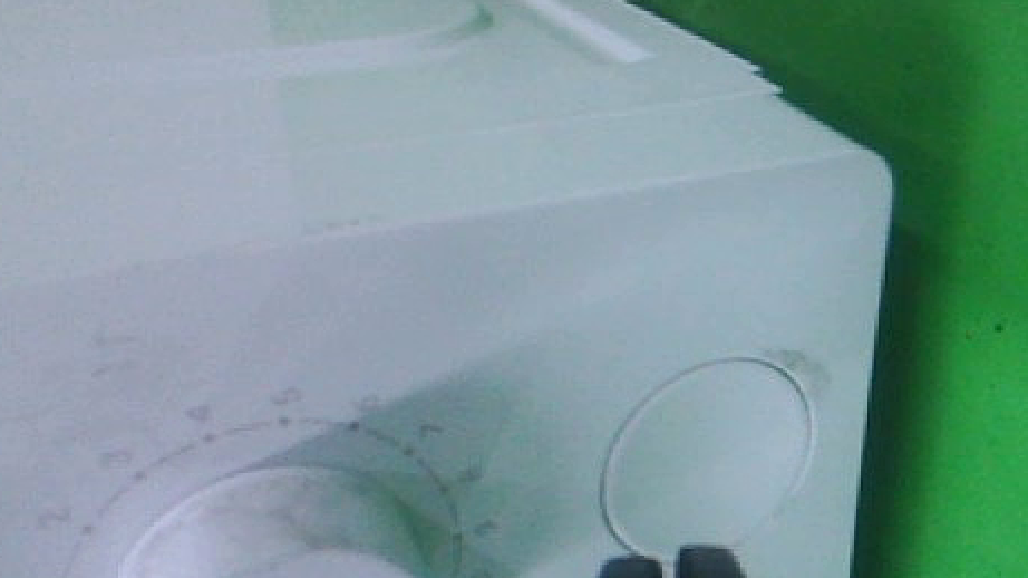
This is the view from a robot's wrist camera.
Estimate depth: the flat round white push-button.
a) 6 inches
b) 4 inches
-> a
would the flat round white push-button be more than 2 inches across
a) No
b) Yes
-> a
